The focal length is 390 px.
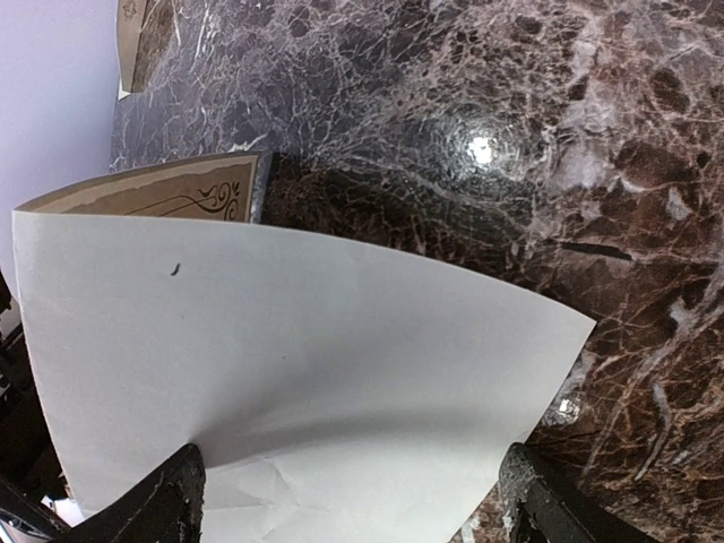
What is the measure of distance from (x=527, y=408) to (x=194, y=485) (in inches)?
3.51

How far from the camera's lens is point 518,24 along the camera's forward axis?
0.080 m

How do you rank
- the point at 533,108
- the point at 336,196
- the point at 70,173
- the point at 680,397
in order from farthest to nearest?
the point at 70,173
the point at 336,196
the point at 533,108
the point at 680,397

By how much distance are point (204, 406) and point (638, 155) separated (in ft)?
0.385

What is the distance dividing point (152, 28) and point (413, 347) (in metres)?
0.458

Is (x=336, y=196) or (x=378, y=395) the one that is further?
(x=336, y=196)

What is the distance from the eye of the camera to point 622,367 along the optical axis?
72mm

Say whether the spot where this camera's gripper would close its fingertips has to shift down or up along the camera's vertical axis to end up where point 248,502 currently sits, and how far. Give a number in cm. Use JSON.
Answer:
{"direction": "down", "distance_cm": 2.3}

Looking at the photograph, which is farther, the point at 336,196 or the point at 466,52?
the point at 336,196

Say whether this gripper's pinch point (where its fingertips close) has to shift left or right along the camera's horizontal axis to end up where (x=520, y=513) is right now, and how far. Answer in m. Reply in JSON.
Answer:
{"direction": "right", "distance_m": 0.043}

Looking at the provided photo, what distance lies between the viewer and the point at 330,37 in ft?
0.431

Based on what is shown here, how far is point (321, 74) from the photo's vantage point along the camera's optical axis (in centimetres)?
13.7

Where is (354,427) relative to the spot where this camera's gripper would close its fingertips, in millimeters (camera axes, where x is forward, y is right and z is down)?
(7, 0, -9)

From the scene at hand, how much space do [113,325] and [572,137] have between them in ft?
0.375

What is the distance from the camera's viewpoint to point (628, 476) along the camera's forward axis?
0.226 ft

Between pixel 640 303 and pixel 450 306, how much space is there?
0.045 metres

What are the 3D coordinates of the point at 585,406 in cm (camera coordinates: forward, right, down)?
(7.9, 5.7, 3.3)

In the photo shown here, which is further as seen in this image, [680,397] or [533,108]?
[533,108]

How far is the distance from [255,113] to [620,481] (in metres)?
0.202

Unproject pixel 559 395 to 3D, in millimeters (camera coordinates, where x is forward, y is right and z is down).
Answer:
(83, 52, 30)

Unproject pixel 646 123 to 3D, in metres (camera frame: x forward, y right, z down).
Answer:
(0.062, 0.063, -0.032)

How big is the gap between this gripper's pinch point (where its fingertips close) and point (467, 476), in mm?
36

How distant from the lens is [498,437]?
93 mm

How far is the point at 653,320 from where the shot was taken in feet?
0.217

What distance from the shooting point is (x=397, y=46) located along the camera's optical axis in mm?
109

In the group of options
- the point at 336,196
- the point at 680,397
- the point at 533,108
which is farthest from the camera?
the point at 336,196

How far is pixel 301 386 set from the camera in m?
0.093
